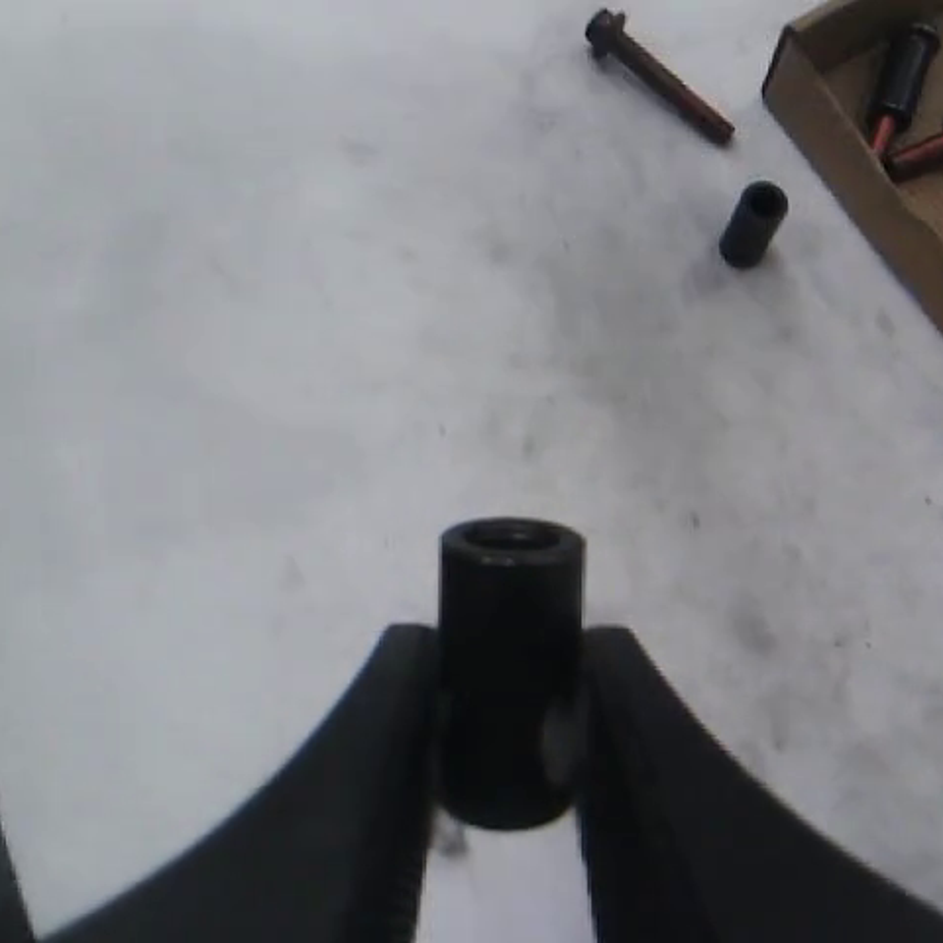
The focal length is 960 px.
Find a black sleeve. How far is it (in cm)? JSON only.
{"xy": [507, 588], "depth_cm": 10.8}
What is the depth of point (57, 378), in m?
0.36
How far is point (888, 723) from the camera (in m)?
0.33
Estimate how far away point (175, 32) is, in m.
0.41
